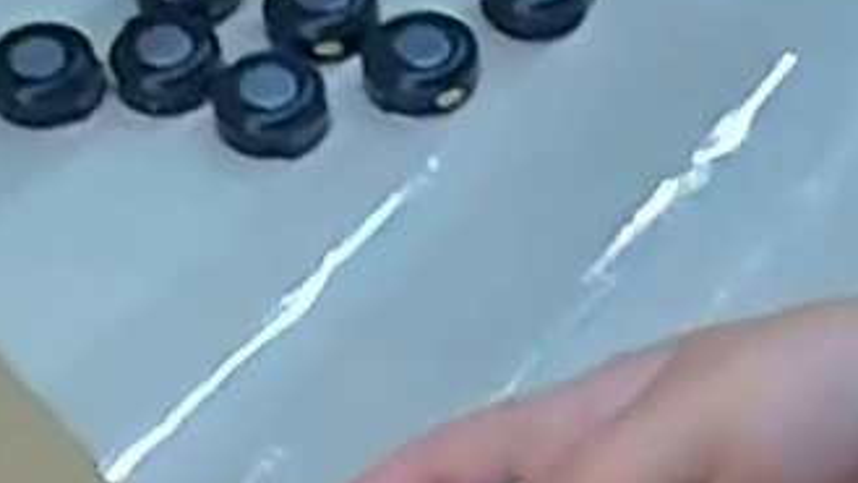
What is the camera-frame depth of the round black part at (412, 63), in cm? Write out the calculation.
Edges: (361, 62), (478, 62)
Real span across the line of sight: about 3.1 cm
Span in pixels = 478 - 361 = 117 px
Focal length: about 1920 px
Distance from the camera = focal length * real span / span in pixels = 1920 * 3.1 / 117 = 50.9 cm
